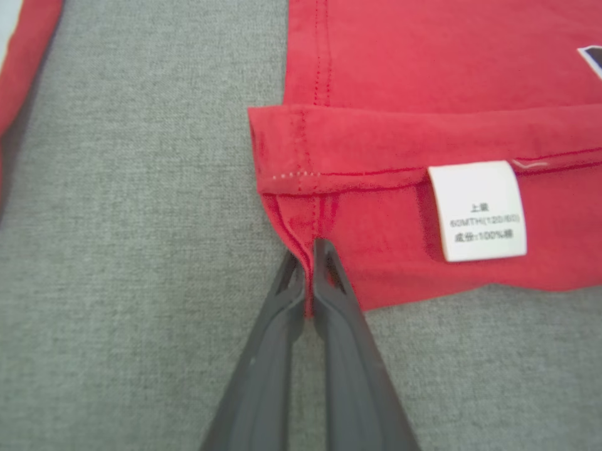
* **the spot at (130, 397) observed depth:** 8.4 cm
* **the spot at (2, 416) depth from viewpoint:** 8.2 cm
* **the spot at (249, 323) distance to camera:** 9.0 cm
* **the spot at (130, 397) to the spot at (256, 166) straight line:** 7.6 cm
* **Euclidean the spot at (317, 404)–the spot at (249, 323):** 2.9 cm
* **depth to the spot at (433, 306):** 9.3 cm
